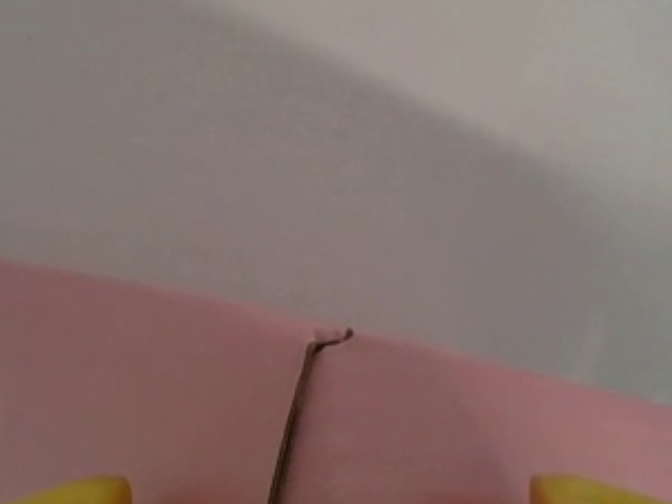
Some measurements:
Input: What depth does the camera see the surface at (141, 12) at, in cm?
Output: 17
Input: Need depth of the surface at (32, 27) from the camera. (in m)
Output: 0.16
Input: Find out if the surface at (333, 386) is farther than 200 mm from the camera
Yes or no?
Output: no
